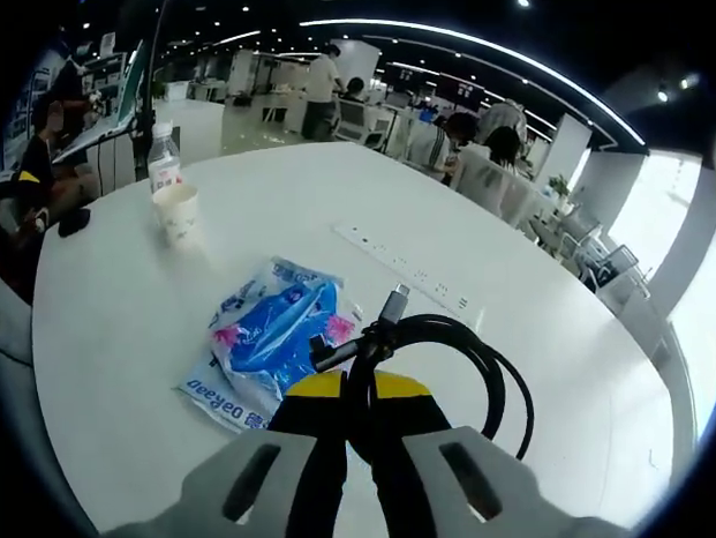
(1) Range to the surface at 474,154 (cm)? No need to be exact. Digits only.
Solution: 110
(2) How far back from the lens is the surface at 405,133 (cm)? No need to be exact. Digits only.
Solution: 349
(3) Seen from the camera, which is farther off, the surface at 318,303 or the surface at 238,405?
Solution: surface at 318,303
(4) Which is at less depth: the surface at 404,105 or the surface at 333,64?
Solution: surface at 333,64
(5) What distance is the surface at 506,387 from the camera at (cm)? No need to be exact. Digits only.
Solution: 26
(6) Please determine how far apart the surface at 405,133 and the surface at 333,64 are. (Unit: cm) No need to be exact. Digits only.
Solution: 164
